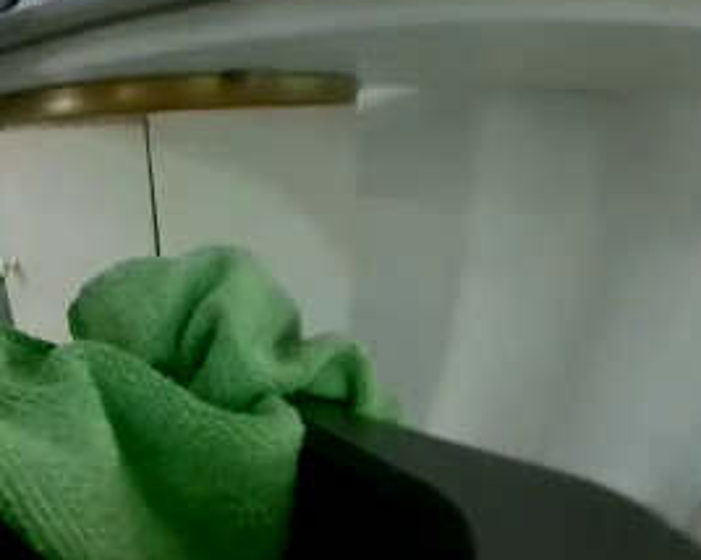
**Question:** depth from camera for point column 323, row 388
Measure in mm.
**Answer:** 93

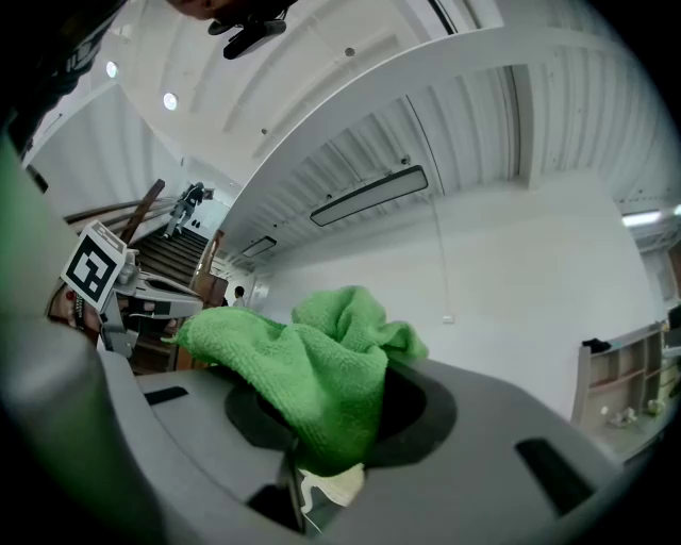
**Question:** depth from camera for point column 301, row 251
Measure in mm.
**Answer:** 2807

